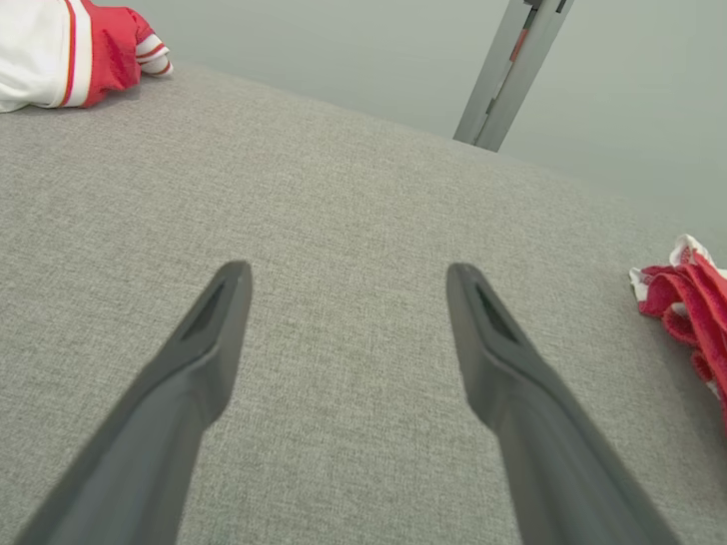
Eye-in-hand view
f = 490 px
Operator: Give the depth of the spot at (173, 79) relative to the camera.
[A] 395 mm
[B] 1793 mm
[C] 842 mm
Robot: [A]
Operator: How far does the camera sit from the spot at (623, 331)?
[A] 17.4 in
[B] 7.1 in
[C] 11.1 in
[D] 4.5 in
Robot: [C]
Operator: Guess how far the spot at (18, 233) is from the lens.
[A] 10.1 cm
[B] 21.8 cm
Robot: [B]
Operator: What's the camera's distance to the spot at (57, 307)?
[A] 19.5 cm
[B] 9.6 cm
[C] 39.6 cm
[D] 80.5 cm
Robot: [A]
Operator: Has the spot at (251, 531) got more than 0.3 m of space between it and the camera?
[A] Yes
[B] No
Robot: [B]
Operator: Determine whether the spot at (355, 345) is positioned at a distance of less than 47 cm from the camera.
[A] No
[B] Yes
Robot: [B]
